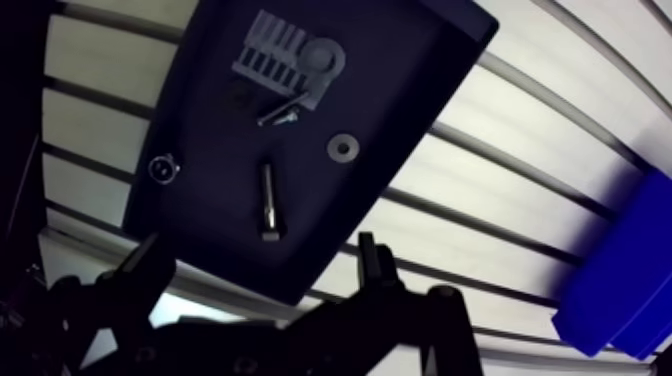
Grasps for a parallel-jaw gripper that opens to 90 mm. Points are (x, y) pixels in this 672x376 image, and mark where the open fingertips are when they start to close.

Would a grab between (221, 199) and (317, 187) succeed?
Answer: Yes

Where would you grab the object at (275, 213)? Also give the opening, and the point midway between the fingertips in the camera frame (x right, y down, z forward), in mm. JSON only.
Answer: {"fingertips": [[228, 200], [319, 214]], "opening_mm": 55, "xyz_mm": [-35, 5, 229]}

